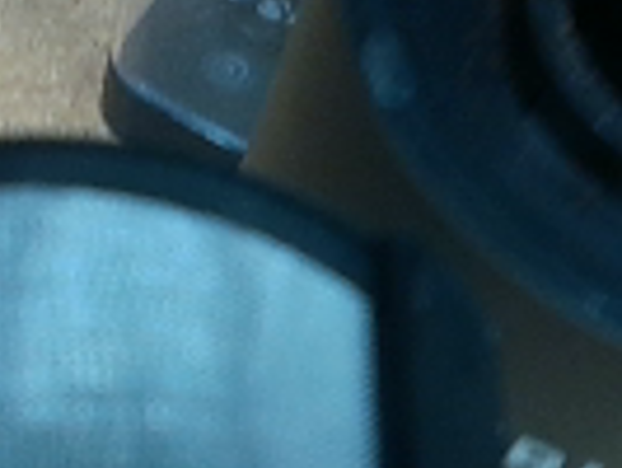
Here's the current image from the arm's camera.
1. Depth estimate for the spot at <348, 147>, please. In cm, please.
20.7 centimeters.
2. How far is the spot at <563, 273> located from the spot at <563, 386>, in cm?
1.8 centimeters.
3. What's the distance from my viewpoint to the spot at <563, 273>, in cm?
19.0 centimeters.
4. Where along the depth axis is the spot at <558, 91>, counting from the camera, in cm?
20.8 centimeters.
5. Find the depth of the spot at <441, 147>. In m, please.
0.194 meters.
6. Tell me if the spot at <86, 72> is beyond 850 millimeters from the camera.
No.
